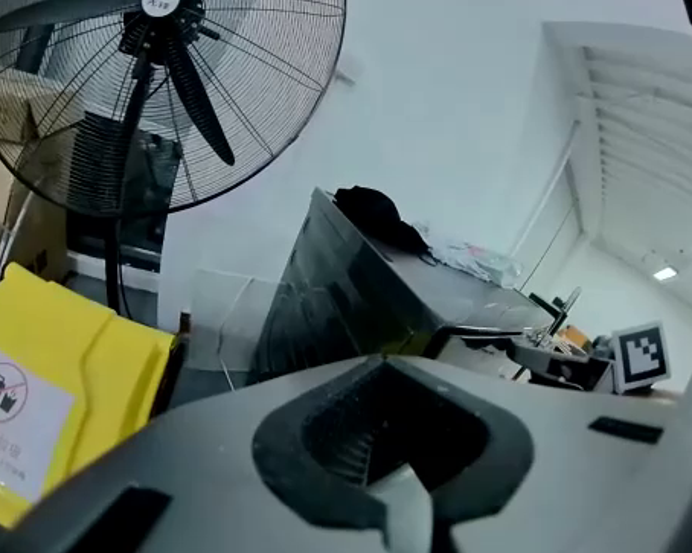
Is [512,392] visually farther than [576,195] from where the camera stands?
No

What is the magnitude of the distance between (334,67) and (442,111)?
2.104 feet

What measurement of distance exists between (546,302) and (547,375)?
2220 mm

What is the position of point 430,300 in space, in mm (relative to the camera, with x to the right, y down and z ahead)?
(93, 29, 245)

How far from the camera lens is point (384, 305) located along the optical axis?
0.28 metres

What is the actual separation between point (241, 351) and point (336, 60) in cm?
100.8

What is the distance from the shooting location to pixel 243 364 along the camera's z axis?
929 millimetres

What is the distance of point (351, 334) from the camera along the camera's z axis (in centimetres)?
32.9

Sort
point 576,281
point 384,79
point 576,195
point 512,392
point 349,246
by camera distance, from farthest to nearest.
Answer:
point 576,281 > point 576,195 > point 384,79 > point 349,246 > point 512,392

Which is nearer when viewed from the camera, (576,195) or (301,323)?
(301,323)

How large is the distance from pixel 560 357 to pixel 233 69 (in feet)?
2.54

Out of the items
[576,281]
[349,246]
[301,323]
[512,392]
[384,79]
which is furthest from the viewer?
[576,281]

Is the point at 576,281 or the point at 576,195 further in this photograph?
the point at 576,281

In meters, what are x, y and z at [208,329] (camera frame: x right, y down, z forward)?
(-0.484, 0.195, 0.772)

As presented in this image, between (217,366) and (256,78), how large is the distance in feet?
3.27

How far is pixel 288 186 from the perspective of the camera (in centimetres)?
80.8

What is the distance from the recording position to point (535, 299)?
5.817 ft

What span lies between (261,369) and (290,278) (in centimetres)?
36.4

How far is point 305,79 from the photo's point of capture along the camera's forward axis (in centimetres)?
43.6

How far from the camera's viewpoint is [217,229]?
800 mm

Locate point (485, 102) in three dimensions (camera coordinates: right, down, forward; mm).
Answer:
(699, -885, 832)

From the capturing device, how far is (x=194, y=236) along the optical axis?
0.78 metres

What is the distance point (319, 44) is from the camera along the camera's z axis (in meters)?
0.39
